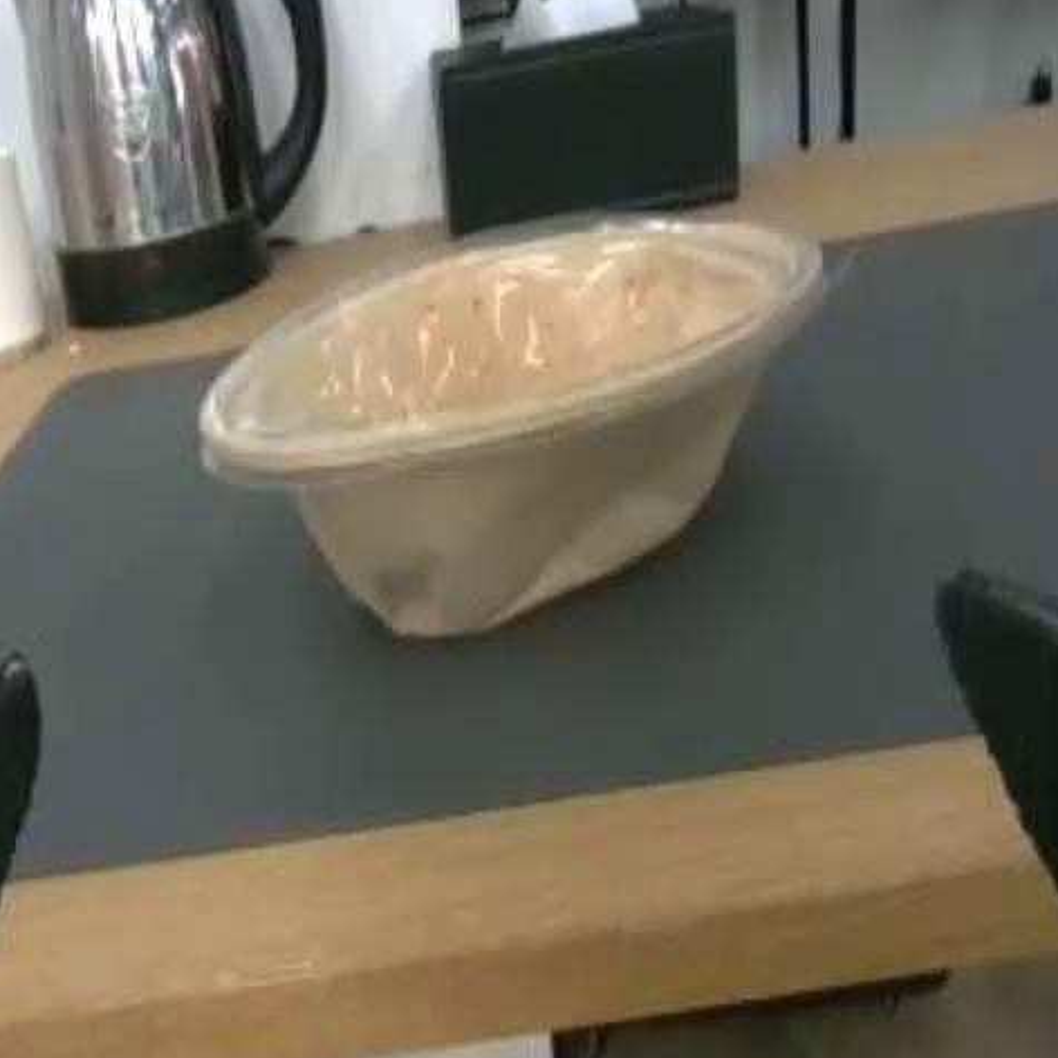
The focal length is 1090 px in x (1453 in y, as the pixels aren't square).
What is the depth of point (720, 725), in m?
0.283
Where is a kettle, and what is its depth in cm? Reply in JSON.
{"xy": [164, 187], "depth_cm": 71.2}
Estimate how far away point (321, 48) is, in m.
0.753
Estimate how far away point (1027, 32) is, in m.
2.732
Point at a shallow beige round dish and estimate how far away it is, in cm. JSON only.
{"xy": [494, 422], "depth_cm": 27.9}
